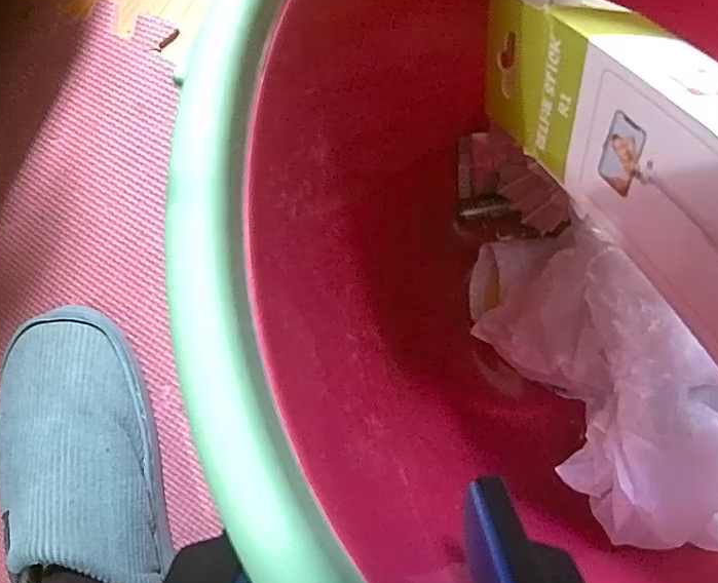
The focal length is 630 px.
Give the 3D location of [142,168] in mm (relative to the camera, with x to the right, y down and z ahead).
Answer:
(-112, -64, 311)

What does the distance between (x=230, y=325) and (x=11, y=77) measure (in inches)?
13.16

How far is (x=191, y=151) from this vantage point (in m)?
0.096

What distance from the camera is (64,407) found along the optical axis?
261 millimetres

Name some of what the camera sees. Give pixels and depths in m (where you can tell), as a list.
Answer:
- bucket (232, 61): 0.099 m
- grey slipper (78, 451): 0.255 m
- small dark scrap (504, 184)

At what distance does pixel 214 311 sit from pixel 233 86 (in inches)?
1.47

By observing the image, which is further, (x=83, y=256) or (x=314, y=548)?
(x=83, y=256)

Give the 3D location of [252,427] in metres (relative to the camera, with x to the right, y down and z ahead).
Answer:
(-0.015, 0.019, 0.087)

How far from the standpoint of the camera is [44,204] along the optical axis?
0.318m

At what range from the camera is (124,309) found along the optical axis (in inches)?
11.98

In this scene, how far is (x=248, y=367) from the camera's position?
90mm

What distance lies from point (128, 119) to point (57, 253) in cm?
8.1

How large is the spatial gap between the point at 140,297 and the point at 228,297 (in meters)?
0.230

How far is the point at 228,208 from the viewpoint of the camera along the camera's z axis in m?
0.096

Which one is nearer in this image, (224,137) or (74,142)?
(224,137)

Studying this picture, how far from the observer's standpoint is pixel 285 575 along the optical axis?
79mm

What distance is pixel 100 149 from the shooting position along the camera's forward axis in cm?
31.6

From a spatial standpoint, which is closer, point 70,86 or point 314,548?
point 314,548
